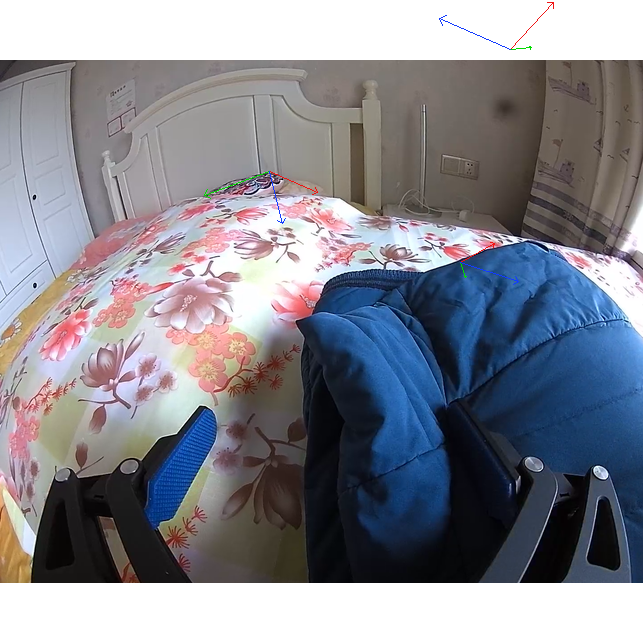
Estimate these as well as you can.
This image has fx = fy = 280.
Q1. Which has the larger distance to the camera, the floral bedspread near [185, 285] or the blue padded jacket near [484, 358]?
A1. the floral bedspread

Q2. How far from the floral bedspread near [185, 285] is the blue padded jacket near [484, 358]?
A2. 24.6 cm

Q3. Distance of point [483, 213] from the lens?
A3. 101.0 cm

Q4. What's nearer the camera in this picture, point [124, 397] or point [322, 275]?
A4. point [124, 397]

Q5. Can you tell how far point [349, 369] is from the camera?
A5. 9.8 cm

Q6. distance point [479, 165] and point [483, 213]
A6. 22.0 cm

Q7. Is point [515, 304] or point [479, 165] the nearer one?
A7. point [515, 304]

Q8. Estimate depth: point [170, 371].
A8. 17.0 cm

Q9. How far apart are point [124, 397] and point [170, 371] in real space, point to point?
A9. 4.2 cm

